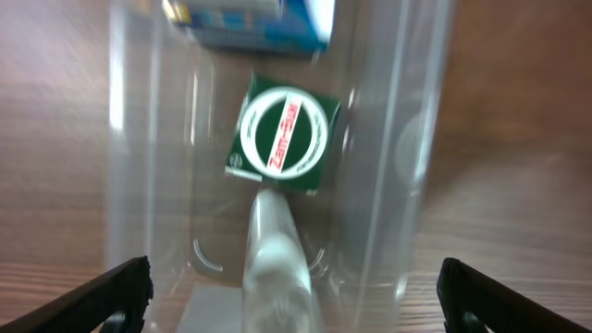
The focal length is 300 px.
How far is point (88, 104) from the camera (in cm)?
21.2
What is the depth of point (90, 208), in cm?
21.9
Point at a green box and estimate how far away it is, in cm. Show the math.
Position in the image: (278, 154)
Edges: (271, 181), (297, 87)
Size in pixels = √((297 − 271)² + (181 − 87)²) = 98 px
True size ≈ 6.3 cm
Depth = focal length × true size / size in pixels = 300 × 6.3 / 98 = 19.3 cm
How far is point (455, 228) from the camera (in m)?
0.25
